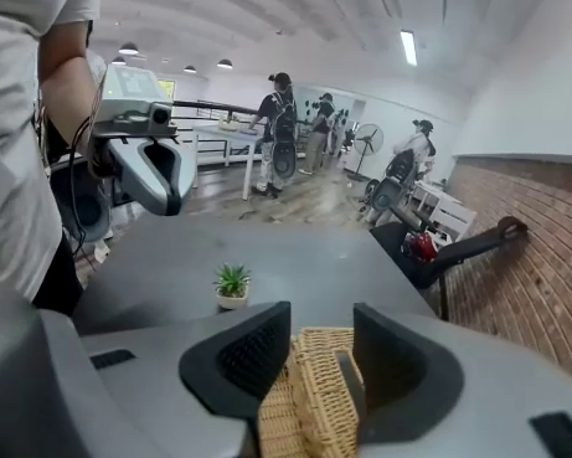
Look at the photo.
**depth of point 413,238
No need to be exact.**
123 cm

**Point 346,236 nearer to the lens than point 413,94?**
yes

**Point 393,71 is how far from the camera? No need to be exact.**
305 cm

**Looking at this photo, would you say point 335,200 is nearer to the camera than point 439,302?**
no

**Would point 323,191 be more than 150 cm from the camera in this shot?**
yes

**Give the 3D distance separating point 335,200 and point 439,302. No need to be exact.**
216 cm

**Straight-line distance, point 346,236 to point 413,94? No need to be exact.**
474 cm

